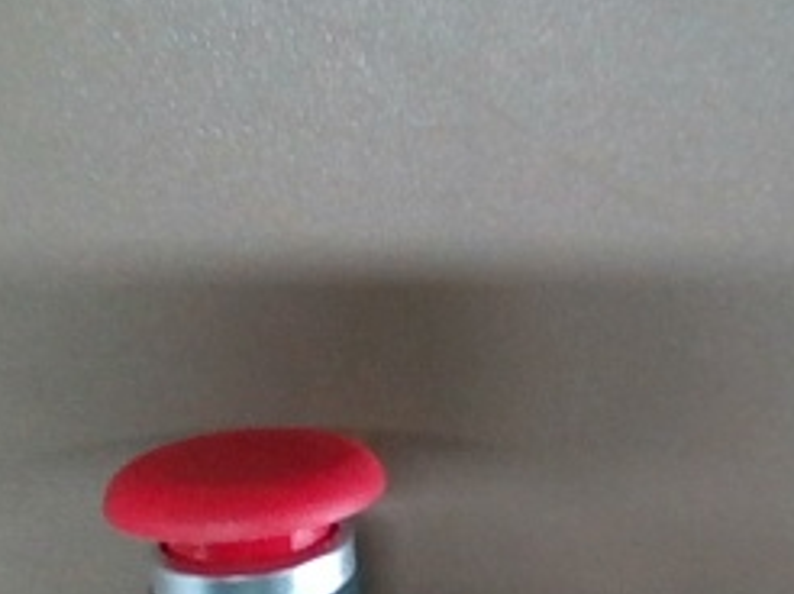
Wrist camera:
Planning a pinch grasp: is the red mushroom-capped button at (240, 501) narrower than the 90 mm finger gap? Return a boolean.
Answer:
True
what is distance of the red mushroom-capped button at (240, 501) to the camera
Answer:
16.6 cm.
